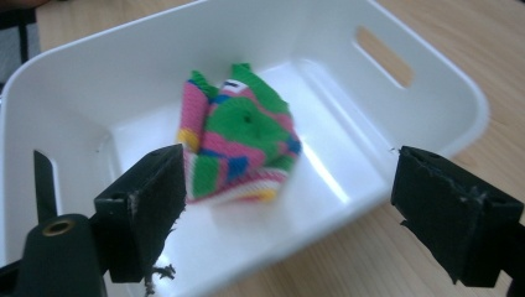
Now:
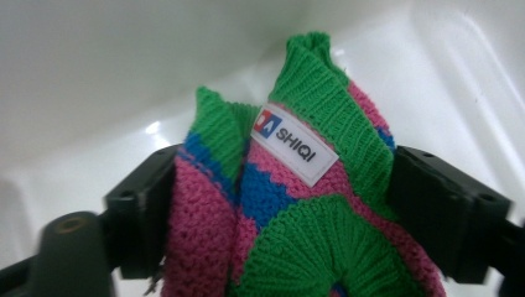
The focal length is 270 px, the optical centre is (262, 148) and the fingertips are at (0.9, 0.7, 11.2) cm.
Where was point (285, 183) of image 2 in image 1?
[229, 94]
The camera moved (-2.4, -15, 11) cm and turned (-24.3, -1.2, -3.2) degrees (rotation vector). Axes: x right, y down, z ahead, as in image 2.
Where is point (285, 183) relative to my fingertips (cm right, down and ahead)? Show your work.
In image 1: (229, 94)
Lens distortion: small
Without the rotation = (229, 94) rotated by (24.3, 1.2, 3.2) degrees = (236, -47)
Disparity in y = -47 − 183 = -230 px
Pixels from centre = -47 − 148 = -195 px
Depth = (focal length × move down − pixels from centre × move ahead) / disparity = (270 × (-15) − (-195) × 11) / (-230) = (-4050 − (-2145)) / (-230) = -1905 / (-230) = 8.3 cm
Right of the camera = (x − centre x) × depth / focal length = (285 − 262) × 8.3 / 270 = 0.7 cm
Down from the camera = (y − centre y) × depth / focal length = (183 − 148) × 8.3 / 270 = 1.1 cm
Offset = (right, down, depth) − fingertips = (0.7, 1.1, 8.3) − (0.9, 0.7, 11.2) = (-0.2, 0.4, -2.9) cm
Would the fingertips close on that exact spot? maybe
